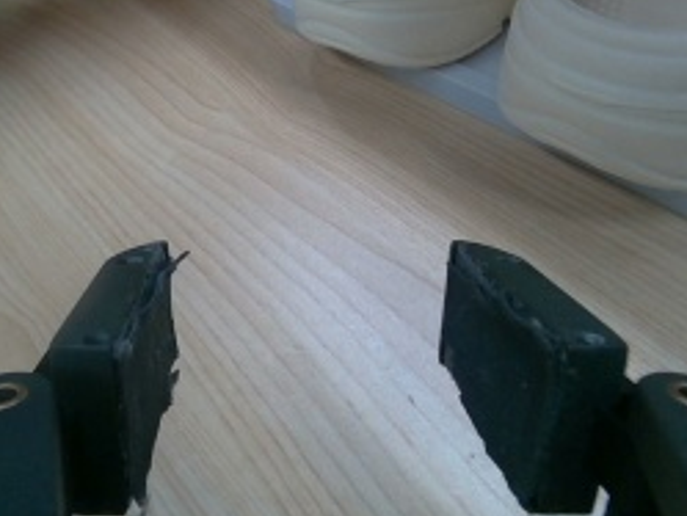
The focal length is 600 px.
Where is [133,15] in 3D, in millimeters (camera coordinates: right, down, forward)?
(-115, -134, 316)

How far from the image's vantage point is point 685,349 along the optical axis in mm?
179

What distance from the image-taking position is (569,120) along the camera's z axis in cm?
17.8

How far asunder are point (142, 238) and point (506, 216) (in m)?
0.135

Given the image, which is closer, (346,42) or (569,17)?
(569,17)

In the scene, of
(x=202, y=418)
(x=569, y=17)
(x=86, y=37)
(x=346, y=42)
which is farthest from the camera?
(x=86, y=37)

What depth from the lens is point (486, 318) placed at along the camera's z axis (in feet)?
0.296

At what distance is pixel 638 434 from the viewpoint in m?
0.071

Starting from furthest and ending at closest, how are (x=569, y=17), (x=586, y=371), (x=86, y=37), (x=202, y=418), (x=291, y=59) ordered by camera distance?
(x=86, y=37) > (x=291, y=59) > (x=202, y=418) > (x=569, y=17) > (x=586, y=371)

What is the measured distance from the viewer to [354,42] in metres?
0.226

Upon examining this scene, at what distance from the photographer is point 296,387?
18.7 centimetres

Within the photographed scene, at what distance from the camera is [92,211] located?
0.242 m

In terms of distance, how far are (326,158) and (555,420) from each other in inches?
6.85

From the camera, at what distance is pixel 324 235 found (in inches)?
8.54

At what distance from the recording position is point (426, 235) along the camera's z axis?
0.211 meters

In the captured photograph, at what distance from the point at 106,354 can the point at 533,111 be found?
157mm

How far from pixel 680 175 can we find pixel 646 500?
133 mm

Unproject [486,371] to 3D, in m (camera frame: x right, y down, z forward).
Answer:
(0.020, 0.017, 0.091)

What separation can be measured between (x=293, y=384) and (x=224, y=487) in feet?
0.120

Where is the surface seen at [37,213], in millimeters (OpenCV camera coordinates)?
(-134, -19, 246)

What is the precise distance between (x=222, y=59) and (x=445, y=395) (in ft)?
0.623

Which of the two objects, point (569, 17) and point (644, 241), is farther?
point (644, 241)

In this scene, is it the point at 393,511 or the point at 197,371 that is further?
the point at 197,371
